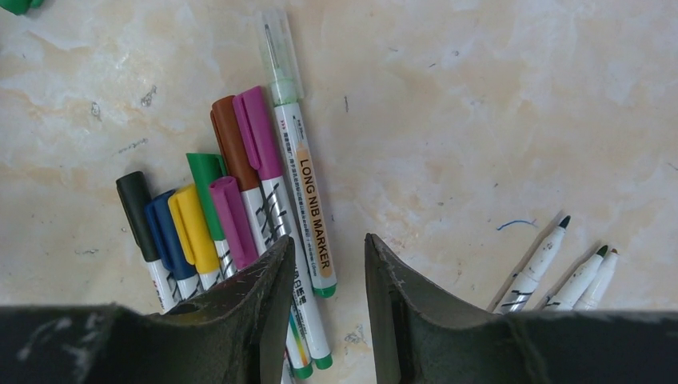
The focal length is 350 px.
Is the long white pen seen at column 608, row 264 at a distance of less than 30 cm from the tips of the gripper fingers?
(A) Yes
(B) No
Answer: A
